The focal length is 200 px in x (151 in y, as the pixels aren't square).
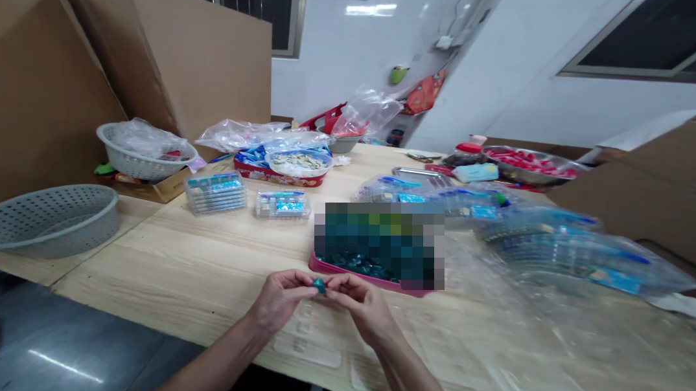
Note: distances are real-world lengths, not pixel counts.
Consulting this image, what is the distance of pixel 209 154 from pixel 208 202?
0.390 meters

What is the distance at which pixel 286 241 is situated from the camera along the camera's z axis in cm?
49.0

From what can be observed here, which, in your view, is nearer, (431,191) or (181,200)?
(181,200)

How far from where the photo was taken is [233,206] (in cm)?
50.4

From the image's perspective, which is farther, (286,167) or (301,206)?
(286,167)

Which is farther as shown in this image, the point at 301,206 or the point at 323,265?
the point at 301,206

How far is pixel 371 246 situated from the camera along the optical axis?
0.432 meters

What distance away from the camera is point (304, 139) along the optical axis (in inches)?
33.76

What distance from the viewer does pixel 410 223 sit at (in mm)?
664

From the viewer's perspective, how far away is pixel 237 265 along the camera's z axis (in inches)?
15.32

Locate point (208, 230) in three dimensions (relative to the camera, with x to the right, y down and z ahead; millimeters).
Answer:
(-350, 122, 439)

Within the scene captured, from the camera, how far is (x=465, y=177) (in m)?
1.029

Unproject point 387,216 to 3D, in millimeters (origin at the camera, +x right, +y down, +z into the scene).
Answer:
(104, 78, 650)

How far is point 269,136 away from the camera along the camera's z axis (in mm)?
783

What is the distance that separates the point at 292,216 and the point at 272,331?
1.098 feet

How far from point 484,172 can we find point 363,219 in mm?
645

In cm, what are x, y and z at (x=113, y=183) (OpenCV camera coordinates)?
(-69.4, -4.9, 42.6)

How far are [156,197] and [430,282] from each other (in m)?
0.718

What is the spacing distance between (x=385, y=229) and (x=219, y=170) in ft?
2.067

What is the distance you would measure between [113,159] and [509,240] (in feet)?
3.298

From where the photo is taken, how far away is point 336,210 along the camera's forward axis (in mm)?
608
